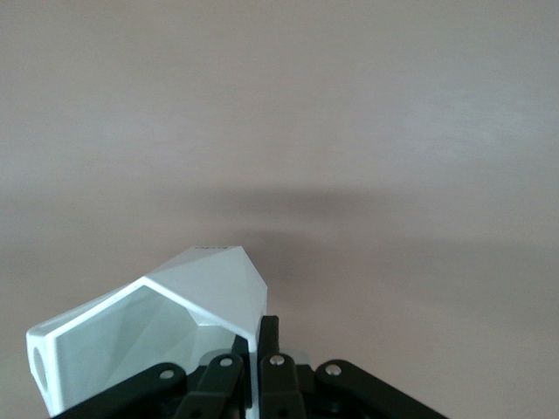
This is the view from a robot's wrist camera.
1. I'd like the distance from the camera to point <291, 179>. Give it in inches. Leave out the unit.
15.0
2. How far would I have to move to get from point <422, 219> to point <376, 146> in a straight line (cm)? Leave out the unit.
8.8
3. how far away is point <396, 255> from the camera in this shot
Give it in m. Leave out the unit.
0.358
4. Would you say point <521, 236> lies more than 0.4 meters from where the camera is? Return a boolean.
False
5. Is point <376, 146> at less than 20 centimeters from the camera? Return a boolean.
False
